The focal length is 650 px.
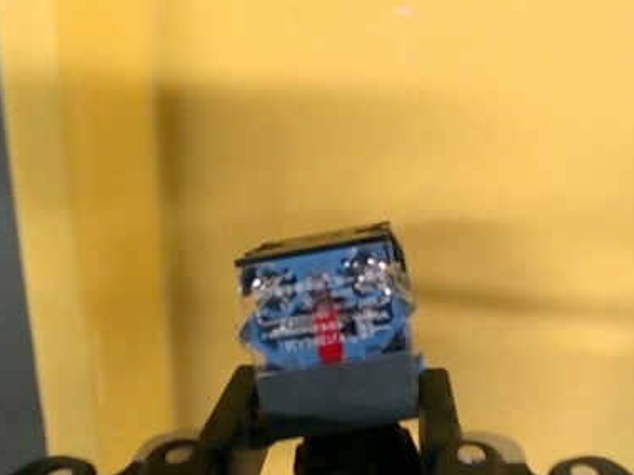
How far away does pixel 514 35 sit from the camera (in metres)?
0.157

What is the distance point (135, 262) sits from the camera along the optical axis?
0.601 feet

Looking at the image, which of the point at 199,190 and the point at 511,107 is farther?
the point at 199,190

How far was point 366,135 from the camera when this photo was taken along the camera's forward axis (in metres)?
0.173

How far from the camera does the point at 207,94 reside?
0.175m

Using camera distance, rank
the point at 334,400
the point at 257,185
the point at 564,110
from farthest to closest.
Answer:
the point at 257,185 > the point at 564,110 > the point at 334,400

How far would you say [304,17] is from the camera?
0.536 feet

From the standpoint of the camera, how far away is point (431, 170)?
173mm

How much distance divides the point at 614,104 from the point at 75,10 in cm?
13.4

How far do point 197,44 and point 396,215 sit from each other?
7.1 centimetres

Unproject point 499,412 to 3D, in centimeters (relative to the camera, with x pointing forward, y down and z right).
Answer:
(19.8, 5.4, 5.6)

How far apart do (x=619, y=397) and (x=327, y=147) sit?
0.115 m

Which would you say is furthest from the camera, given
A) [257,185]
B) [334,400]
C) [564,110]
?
[257,185]

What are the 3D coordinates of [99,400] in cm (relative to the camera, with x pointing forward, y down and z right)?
(18.3, 4.4, -5.8)

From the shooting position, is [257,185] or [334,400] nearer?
[334,400]

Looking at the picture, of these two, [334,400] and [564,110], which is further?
[564,110]

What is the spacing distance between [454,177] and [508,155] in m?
0.015

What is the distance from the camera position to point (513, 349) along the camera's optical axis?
0.189 metres

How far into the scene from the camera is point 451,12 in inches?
6.19

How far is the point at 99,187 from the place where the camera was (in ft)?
0.543

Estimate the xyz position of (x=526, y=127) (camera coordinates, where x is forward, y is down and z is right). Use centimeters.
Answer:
(16.5, -2.9, 5.5)

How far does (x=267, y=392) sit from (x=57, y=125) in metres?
0.078

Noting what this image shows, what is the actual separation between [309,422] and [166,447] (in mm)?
30
